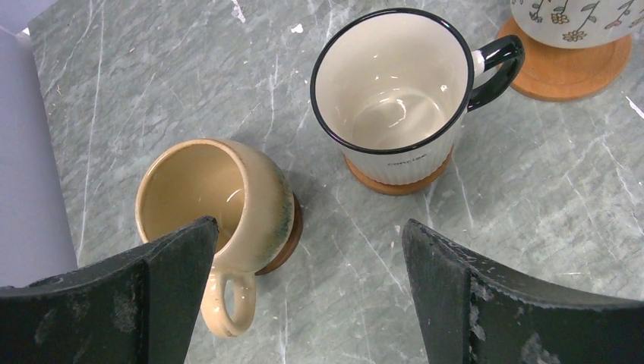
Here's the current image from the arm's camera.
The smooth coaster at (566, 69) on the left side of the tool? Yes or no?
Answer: no
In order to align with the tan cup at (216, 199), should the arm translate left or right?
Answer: left
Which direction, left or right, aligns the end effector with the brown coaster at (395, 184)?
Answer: right
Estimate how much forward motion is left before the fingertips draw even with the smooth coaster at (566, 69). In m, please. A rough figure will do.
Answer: approx. 0.15 meters
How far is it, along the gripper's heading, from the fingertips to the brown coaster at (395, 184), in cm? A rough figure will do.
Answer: approx. 7 centimeters
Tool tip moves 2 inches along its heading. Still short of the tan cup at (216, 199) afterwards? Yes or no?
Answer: yes
